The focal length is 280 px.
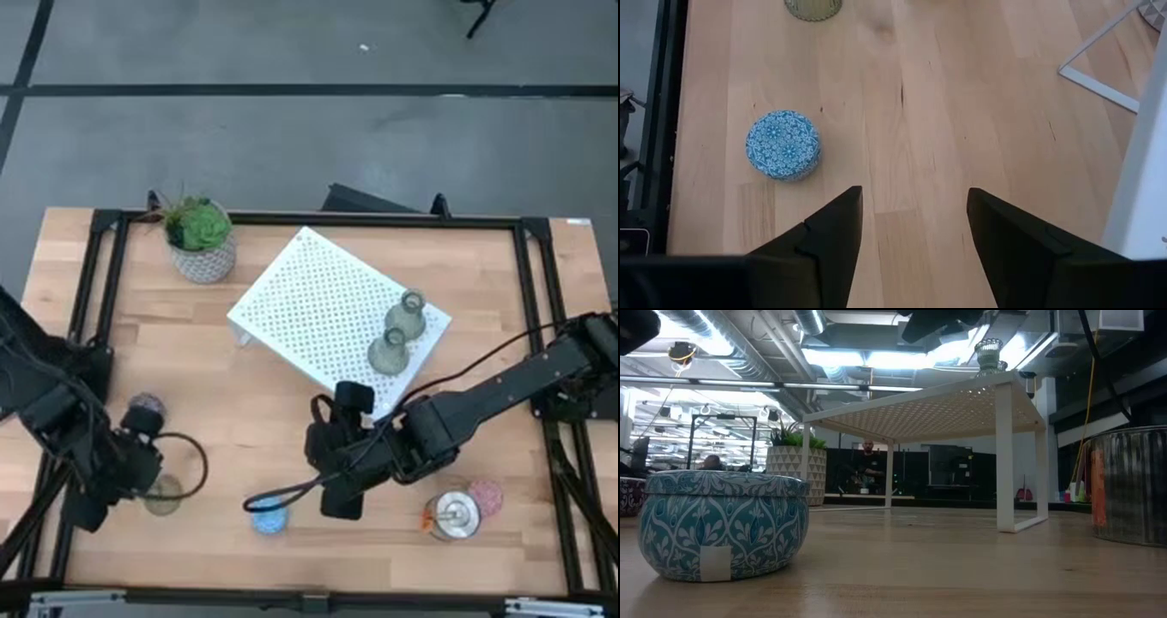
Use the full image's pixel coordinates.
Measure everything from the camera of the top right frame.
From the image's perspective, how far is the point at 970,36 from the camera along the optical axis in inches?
13.24

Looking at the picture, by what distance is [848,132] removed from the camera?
290mm

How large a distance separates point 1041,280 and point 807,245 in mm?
54

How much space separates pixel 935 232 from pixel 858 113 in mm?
144

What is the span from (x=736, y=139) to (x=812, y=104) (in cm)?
8.3

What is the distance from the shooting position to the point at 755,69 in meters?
0.30

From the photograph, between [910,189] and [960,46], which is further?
[960,46]

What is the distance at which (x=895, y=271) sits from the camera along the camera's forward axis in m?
0.26

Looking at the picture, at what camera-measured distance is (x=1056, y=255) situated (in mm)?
58

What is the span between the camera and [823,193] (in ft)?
0.89

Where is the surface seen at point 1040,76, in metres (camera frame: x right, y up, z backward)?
(0.178, 0.092, -0.329)

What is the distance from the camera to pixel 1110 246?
0.434ft

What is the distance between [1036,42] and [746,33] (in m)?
0.35

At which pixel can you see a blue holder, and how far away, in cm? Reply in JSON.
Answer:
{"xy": [784, 142], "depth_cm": 24.0}

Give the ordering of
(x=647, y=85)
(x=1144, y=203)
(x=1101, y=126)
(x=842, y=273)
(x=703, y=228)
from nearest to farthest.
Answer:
1. (x=842, y=273)
2. (x=1144, y=203)
3. (x=703, y=228)
4. (x=647, y=85)
5. (x=1101, y=126)

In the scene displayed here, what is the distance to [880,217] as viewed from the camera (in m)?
0.27

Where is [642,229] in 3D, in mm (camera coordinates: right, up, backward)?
(-209, -64, -231)

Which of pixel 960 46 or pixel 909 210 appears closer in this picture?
pixel 909 210
